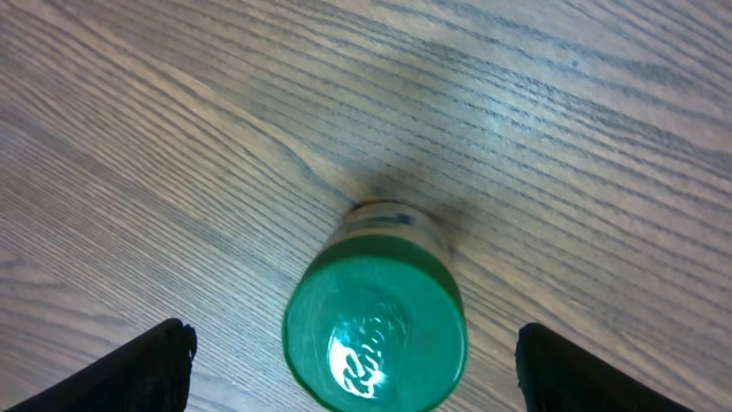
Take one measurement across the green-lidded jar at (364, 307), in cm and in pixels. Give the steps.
True size ≈ 5.9 cm
Edge pixels: (288, 307), (461, 307)
Apparent size = 461 - 288 = 173 px
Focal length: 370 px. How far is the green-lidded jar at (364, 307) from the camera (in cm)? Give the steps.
Depth = focal length * true size / apparent size = 370 * 5.9 / 173 = 12.6 cm
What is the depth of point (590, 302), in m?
0.199
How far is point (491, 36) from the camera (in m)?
0.178
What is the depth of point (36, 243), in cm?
24.1
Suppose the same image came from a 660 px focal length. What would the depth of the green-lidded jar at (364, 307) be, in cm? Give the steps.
Depth = focal length * true size / apparent size = 660 * 5.9 / 173 = 22.5 cm
